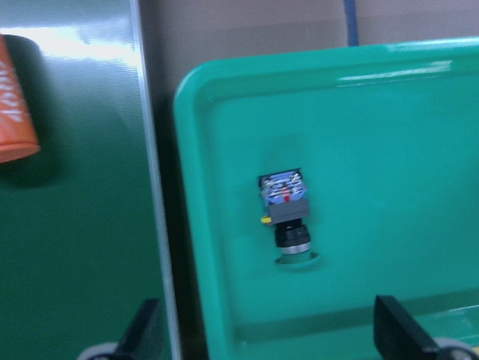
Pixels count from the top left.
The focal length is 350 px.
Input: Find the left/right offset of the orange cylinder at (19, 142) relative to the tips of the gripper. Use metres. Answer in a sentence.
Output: The left-right offset of the orange cylinder at (19, 142) with respect to the end effector is 0.141 metres left.
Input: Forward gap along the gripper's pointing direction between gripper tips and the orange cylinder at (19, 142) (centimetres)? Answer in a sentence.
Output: The fingertips would come level with the orange cylinder at (19, 142) after a forward move of 4.8 centimetres.
